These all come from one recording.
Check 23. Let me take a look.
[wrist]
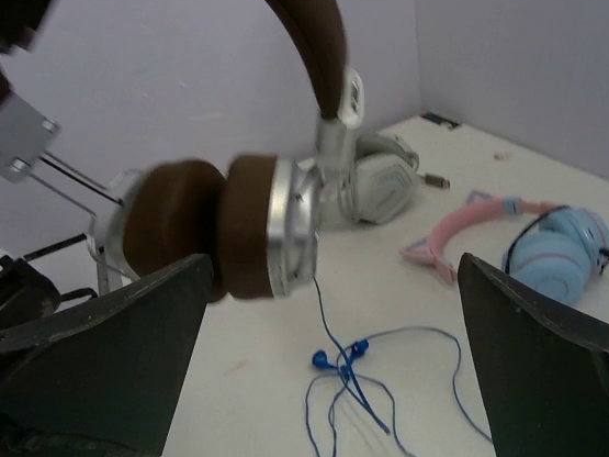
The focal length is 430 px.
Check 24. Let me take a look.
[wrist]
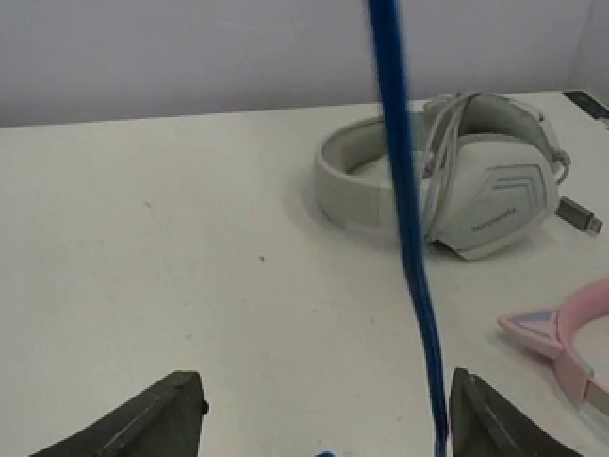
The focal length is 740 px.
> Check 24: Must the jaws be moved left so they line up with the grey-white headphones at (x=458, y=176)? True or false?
false
